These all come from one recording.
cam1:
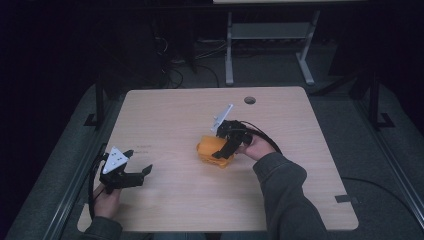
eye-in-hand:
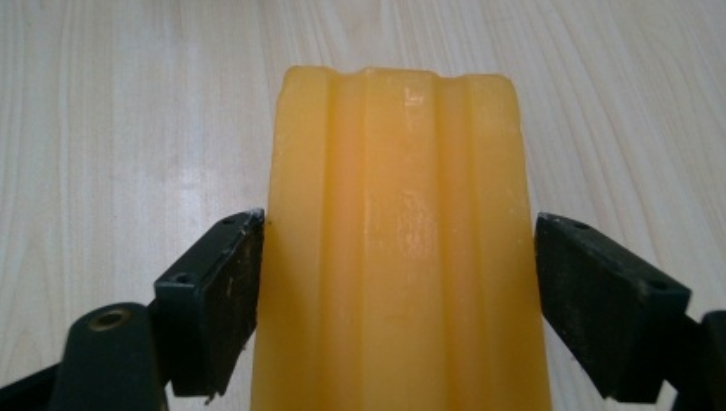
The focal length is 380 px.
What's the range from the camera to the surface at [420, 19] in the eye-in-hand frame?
about 8.7 inches

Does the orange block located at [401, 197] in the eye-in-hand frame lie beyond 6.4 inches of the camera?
no

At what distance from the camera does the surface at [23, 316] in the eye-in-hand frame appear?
about 6.6 inches

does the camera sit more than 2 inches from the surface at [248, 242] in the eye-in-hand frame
yes

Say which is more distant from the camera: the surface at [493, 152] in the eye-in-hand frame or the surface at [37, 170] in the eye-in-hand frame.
the surface at [37, 170] in the eye-in-hand frame

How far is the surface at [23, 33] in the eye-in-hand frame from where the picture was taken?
about 8.2 inches

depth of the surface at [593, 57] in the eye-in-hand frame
about 8.6 inches

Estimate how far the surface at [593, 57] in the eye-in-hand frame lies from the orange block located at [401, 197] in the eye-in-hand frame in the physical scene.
about 7.1 inches

